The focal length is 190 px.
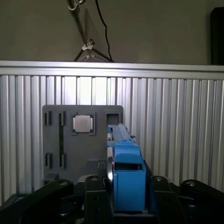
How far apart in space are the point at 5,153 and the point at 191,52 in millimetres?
1240

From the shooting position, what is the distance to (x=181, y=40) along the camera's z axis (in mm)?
1249

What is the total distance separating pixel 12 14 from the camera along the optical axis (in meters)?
1.250

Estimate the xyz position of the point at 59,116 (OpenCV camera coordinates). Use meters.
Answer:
(-0.128, 0.010, 0.451)

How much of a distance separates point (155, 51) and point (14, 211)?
1.298 meters

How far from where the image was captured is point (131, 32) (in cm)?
123.7

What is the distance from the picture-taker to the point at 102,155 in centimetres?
47.8

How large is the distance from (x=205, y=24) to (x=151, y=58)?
1.409 ft

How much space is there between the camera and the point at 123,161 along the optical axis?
0.128m

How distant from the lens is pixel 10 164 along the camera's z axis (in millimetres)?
479

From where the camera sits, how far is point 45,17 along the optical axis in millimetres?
1255

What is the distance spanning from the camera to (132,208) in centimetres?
11.5

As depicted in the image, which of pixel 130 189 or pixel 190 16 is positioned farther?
pixel 190 16

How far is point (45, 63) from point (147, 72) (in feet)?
0.864

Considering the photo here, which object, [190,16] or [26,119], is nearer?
[26,119]

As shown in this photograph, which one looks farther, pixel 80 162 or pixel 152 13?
pixel 152 13

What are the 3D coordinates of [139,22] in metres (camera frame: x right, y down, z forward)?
(0.182, -0.598, 1.238)
